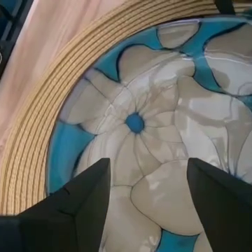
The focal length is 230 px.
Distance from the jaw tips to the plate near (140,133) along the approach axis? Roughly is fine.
6 cm
